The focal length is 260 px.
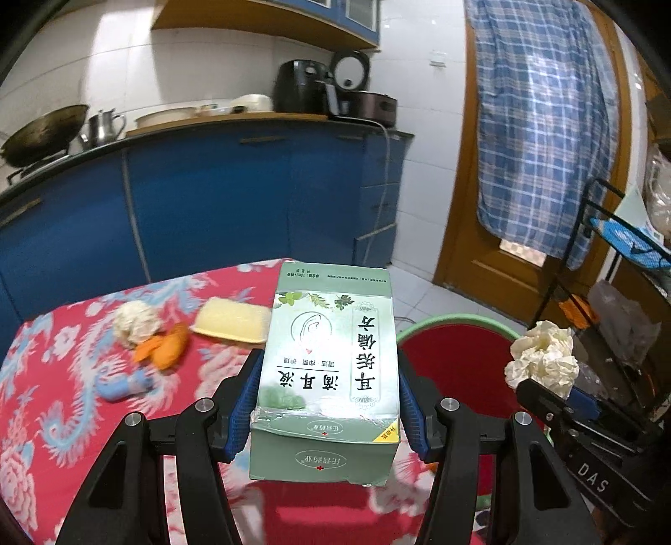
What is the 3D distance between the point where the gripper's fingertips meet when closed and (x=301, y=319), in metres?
0.030

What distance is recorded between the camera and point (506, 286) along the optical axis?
1.115m

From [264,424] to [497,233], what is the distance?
1280 millimetres

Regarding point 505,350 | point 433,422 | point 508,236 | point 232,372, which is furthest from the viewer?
point 508,236

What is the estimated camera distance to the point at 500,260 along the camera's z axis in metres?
1.093

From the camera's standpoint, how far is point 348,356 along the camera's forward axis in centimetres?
10.2

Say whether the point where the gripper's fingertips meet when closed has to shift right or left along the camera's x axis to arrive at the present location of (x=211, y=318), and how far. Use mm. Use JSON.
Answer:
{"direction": "left", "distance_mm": 127}

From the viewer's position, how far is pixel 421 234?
134.9 cm

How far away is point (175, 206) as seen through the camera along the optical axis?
0.511 meters

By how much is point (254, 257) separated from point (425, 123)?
1062 millimetres

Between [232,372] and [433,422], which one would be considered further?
[232,372]

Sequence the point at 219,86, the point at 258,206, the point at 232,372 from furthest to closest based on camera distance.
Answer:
the point at 219,86
the point at 258,206
the point at 232,372

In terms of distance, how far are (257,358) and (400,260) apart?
148.6 centimetres

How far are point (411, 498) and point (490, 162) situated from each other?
1268 mm

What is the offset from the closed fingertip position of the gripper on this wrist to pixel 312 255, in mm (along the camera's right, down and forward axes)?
(-66, -154, 848)

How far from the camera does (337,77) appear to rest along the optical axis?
968 mm

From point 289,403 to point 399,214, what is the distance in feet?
4.694

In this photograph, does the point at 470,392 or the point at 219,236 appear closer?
the point at 470,392

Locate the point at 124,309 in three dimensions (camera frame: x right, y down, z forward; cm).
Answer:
(-22.9, 2.5, 22.1)

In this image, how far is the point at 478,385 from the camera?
0.344 meters

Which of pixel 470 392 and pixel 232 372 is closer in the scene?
pixel 232 372

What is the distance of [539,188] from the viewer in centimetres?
80.1

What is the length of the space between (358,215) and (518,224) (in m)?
0.764

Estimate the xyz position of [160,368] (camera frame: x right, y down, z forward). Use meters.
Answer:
(-0.163, 0.079, 0.202)

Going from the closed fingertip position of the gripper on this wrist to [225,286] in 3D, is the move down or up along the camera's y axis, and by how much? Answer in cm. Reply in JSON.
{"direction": "up", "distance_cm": 3.5}

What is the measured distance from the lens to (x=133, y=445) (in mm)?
48

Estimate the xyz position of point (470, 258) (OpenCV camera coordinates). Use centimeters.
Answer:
(73.5, -14.8, 120.3)
